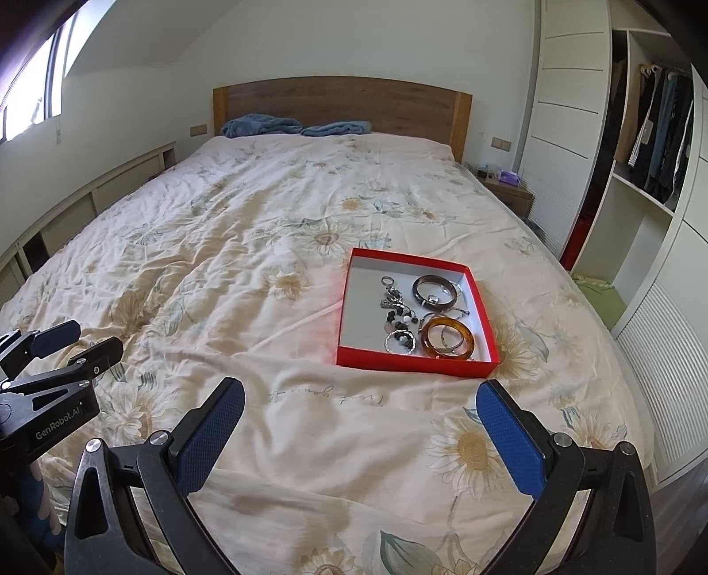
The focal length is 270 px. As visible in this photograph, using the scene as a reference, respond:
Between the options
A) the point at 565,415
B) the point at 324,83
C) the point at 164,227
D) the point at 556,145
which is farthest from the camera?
the point at 324,83

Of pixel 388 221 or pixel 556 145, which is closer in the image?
pixel 388 221

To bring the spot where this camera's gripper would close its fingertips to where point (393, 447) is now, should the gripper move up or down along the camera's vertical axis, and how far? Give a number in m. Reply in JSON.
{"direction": "down", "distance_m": 0.103}

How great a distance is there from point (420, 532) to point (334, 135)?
1.65 meters

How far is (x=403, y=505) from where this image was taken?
19.1cm

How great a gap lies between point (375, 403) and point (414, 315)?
0.15 meters

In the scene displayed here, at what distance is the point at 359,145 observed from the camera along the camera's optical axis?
1269mm

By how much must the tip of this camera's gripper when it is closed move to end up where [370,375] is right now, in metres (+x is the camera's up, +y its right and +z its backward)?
(-0.049, 0.010, -0.178)

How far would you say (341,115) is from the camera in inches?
60.87

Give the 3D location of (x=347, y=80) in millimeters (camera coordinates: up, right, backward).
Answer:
(1485, -92, -1389)

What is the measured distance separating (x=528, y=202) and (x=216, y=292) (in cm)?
196.1

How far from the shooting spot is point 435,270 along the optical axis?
1.514ft

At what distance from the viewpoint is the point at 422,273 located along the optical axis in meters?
0.47

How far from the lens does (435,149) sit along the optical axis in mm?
1361

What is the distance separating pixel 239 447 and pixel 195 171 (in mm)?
1261

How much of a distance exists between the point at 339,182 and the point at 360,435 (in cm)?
79.6

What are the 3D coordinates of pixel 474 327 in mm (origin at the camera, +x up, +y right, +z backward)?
(-39, 172, -389)

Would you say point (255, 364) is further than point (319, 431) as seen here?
Yes

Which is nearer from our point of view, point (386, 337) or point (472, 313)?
point (386, 337)

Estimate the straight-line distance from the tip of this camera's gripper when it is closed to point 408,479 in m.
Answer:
0.15

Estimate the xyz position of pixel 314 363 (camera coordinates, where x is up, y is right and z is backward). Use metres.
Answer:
(-0.074, -0.055, -0.317)

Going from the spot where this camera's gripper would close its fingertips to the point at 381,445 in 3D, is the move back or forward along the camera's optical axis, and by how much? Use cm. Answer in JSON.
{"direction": "forward", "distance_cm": 10.7}

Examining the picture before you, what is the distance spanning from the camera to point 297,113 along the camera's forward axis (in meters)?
1.53

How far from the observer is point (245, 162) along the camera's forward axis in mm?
1067

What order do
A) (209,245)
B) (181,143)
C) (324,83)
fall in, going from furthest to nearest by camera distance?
(181,143)
(324,83)
(209,245)

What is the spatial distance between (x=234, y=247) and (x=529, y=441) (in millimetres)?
559

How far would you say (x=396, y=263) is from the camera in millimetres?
460
